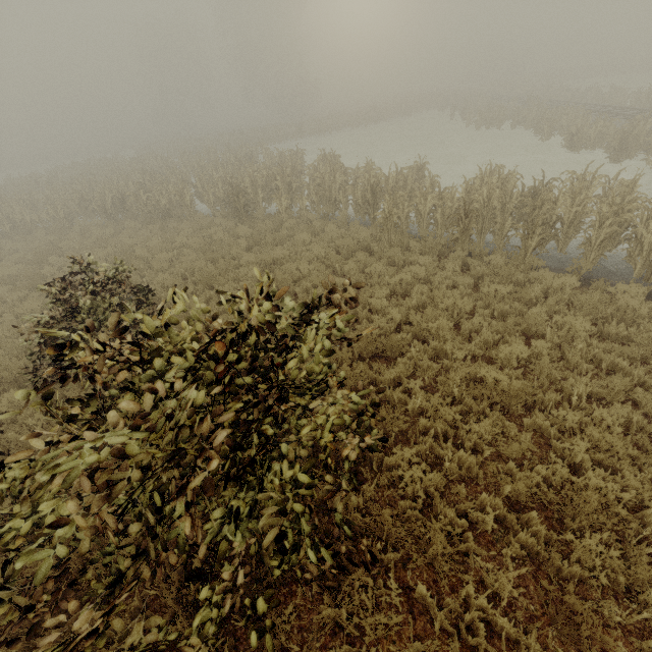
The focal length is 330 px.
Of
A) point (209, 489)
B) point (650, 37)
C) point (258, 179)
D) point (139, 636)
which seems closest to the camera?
point (209, 489)

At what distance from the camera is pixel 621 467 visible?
4.38 m

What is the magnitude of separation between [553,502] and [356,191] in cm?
1228

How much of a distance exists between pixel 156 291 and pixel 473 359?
9.47 meters

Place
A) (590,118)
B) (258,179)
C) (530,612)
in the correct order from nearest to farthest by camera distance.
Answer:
(530,612) < (258,179) < (590,118)

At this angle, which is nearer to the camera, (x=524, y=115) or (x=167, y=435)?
(x=167, y=435)

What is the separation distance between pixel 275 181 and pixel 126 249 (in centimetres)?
725

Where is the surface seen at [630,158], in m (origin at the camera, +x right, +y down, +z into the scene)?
(14.58, -8.04, 15.63)

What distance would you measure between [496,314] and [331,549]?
612 cm

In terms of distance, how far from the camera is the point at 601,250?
8250 mm

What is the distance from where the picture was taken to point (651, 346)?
5.90 meters

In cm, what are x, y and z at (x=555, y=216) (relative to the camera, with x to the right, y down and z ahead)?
(644, -307, 914)

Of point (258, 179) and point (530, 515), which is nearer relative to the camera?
point (530, 515)

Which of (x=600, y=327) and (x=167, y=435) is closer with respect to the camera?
(x=167, y=435)

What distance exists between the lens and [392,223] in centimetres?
1038

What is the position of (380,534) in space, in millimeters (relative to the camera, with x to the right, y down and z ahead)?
(707, 2701, 4227)

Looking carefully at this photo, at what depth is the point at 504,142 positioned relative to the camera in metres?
24.0

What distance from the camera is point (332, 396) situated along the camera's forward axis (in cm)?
338

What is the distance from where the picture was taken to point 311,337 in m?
3.01

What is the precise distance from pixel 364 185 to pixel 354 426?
12674mm

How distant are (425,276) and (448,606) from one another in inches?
280
